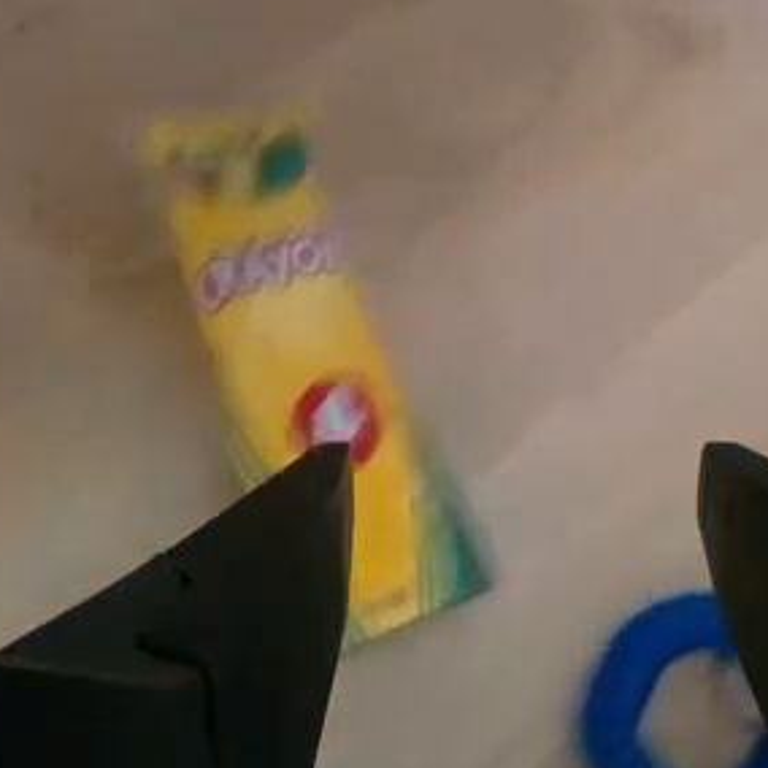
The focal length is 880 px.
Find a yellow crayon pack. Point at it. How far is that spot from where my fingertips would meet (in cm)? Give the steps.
Where the fingertips would meet: at (523, 472), depth: about 11.0 cm
Yellow crayon pack: at (306, 366), depth: about 14.2 cm
Ahead = object depth - fingertip depth = 14.2 - 11.0 = 3.2 cm
Right of the fingertips: about -3.2 cm
Down from the fingertips: about -1.1 cm
Total distance = sqrt(ahead^2 + right^2 + down^2) = sqrt(3.2^2 + (-3.2)^2 + (-1.1)^2) = 4.7 cm
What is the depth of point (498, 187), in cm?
18.7
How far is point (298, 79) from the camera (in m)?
0.182
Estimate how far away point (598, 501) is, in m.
0.171
